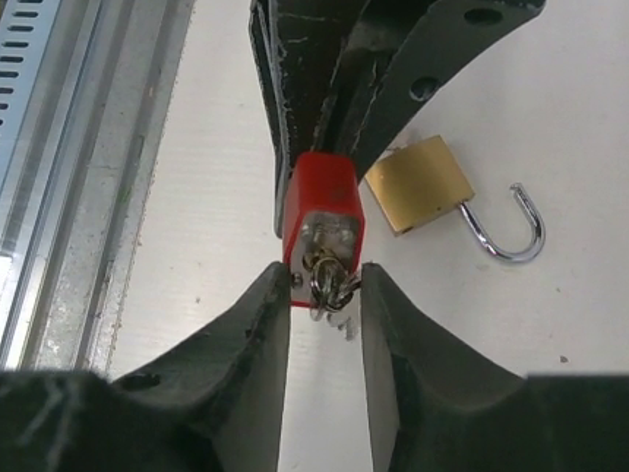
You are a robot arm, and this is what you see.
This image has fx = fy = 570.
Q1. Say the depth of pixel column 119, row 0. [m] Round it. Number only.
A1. 0.37

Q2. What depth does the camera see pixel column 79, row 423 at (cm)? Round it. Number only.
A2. 3

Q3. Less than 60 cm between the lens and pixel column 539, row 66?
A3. yes

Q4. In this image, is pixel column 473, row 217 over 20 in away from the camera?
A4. no

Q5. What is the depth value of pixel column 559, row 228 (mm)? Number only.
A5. 301

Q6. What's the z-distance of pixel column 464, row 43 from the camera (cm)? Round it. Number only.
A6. 13

